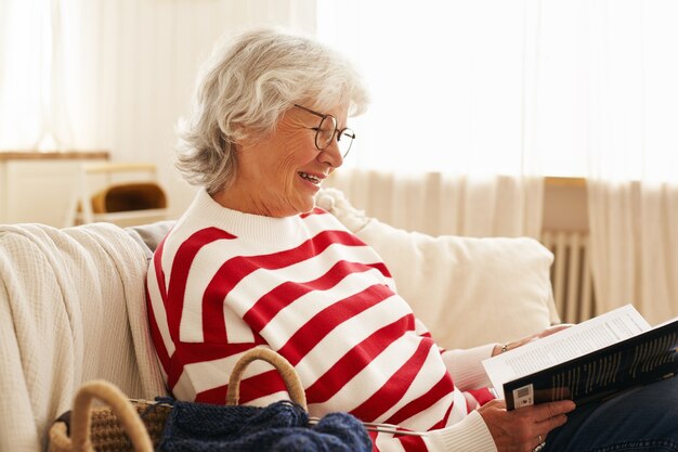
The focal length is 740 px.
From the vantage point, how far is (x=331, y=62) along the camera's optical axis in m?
1.38

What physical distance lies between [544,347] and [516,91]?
1.73 metres

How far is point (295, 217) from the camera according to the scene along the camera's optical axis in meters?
1.47

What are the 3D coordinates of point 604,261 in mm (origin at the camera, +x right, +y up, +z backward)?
(1000, -134, -2770)

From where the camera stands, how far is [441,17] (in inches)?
119

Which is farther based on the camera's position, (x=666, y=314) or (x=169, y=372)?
(x=666, y=314)

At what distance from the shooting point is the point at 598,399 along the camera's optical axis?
126 cm

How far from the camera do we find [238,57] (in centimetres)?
136

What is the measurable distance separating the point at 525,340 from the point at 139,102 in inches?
118

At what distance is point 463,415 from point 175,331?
22.8 inches

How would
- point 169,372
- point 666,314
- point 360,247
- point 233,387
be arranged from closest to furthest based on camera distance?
point 233,387, point 169,372, point 360,247, point 666,314

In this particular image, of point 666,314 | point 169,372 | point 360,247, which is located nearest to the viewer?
point 169,372

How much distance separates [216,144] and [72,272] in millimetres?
355

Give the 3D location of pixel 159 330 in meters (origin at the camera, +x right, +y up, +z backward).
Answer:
(-0.30, -0.18, -1.25)

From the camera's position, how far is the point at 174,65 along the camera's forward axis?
3.86m

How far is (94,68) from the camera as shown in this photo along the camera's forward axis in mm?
4070

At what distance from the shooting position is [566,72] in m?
2.81

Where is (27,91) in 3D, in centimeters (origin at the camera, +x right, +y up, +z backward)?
(-169, 73, -398)

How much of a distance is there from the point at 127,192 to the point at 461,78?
1.70 m

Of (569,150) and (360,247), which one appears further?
(569,150)

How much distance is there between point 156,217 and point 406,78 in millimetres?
1444

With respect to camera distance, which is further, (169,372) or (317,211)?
(317,211)

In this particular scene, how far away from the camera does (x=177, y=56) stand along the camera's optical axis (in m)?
3.84
